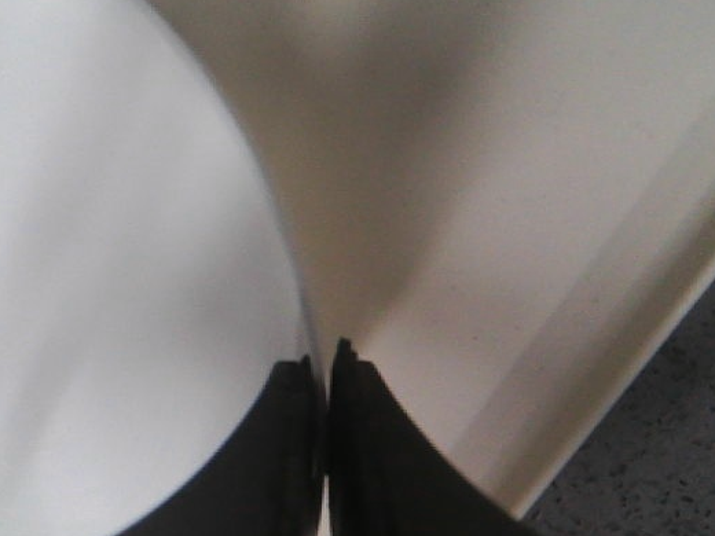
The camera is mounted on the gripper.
Give me the range from the camera to point x=267, y=232.
Answer:
about 0.150m
Looking at this photo, would you say point x=678, y=172 is nearer to the camera than point x=343, y=509?
Answer:
no
is point x=560, y=123 closer than 0.12m to the camera
Answer:
no
